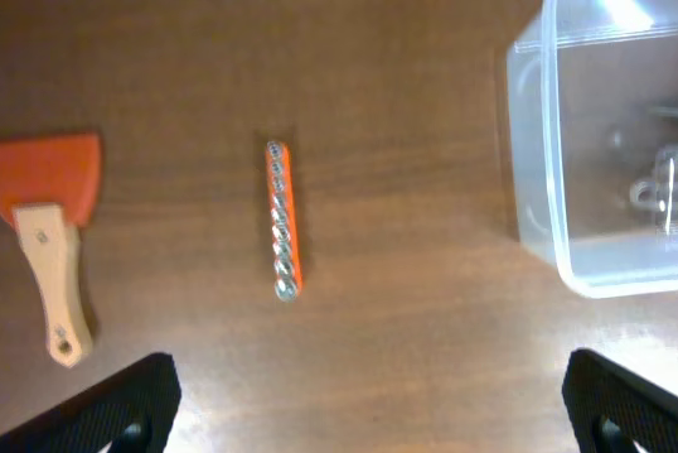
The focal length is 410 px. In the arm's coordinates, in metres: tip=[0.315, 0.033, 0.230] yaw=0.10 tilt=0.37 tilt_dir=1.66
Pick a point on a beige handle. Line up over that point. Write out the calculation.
Beige handle: at (49, 237)
Spot straight below the gripper: (370, 243)
Gap right in the picture ≈ -0.247 m
Gap up in the picture ≈ 0.004 m
Picture right, in the arm's axes = (cos(yaw), sin(yaw)) = (cos(0.10), sin(0.10)) = (0.995, 0.100)
Picture up, in the arm's axes = (-sin(yaw), cos(yaw)) = (-0.100, 0.995)
Move = gap right × picture right + gap up × picture up = -0.247 × (0.995, 0.100) + 0.004 × (-0.100, 0.995) = (-0.246, -0.021) m
New position = tip + move = (0.315, 0.033) + (-0.246, -0.021) = (0.069, 0.012) m
Length of the move = √((-0.246)² + (-0.021)²) = 0.247 m
Lined up before moving (within 0.02 m)? 0.247 ≥ 0.02, so no
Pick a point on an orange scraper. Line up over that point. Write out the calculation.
Orange scraper: at (38, 174)
Spot straight below the gripper: (370, 243)
Gap right in the picture ≈ -0.258 m
Gap up in the picture ≈ 0.052 m
Picture right, in the arm's axes = (cos(yaw), sin(yaw)) = (cos(0.10), sin(0.10)) = (0.995, 0.100)
Picture up, in the arm's axes = (-sin(yaw), cos(yaw)) = (-0.100, 0.995)
Move = gap right × picture right + gap up × picture up = -0.258 × (0.995, 0.100) + 0.052 × (-0.100, 0.995) = (-0.262, 0.026) m
New position = tip + move = (0.315, 0.033) + (-0.262, 0.026) = (0.053, 0.059) m
Length of the move = √((-0.262)² + 0.026²) = 0.263 m
Lined up before moving (within 0.02 m)? 0.263 ≥ 0.02, so no
